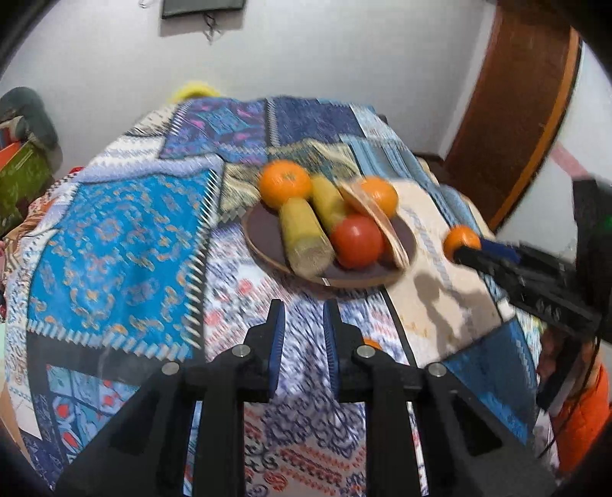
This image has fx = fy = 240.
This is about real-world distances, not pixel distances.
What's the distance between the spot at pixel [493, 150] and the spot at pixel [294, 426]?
214.1 cm
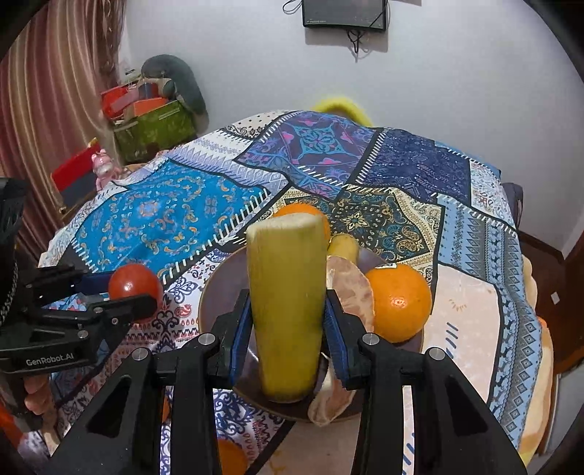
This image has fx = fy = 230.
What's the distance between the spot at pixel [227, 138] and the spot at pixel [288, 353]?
42.4 cm
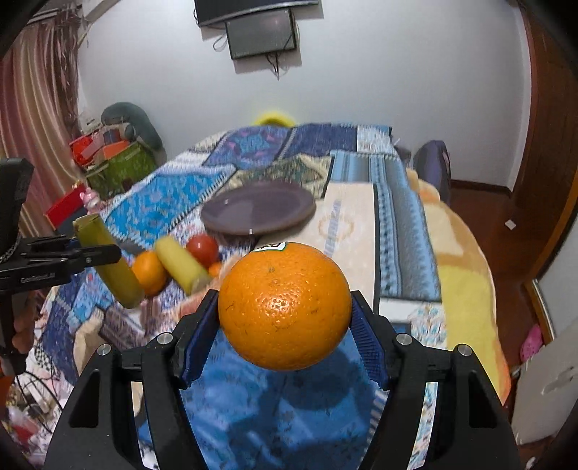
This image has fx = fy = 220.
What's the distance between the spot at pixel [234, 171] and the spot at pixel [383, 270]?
42.6 cm
